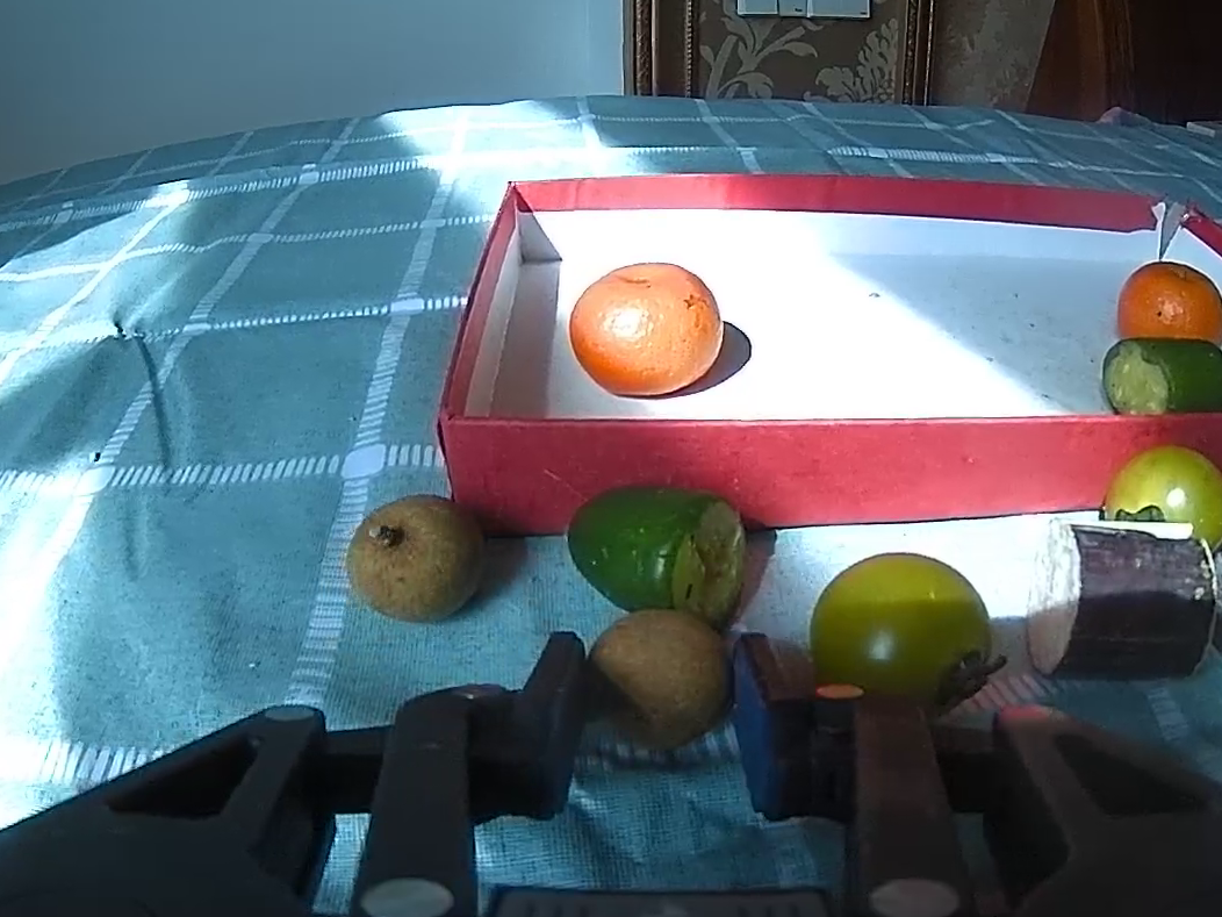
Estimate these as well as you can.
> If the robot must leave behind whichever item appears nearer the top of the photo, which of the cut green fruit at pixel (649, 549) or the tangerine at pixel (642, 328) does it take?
The cut green fruit
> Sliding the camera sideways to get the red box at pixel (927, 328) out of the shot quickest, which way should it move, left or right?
Left
